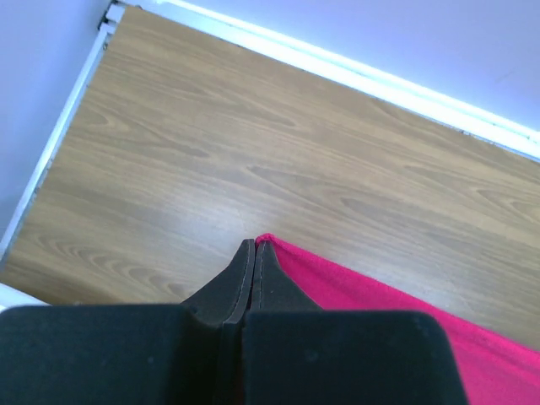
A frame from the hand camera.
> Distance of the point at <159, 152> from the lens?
Roughly 0.411 m.
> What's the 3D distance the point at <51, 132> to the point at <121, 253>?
Close to 0.194 m.
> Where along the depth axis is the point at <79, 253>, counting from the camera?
0.395 m, roughly.
